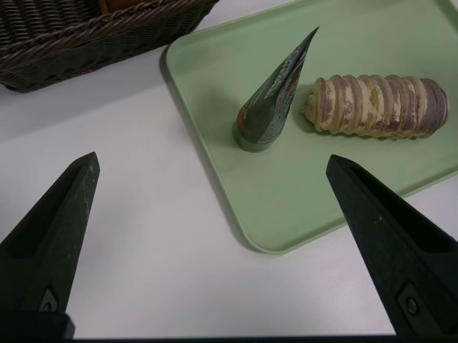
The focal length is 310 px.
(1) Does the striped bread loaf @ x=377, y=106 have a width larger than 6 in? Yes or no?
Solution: No
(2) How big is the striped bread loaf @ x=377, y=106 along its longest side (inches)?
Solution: 5.9 in
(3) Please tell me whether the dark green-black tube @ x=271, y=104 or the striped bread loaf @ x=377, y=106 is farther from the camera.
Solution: The striped bread loaf
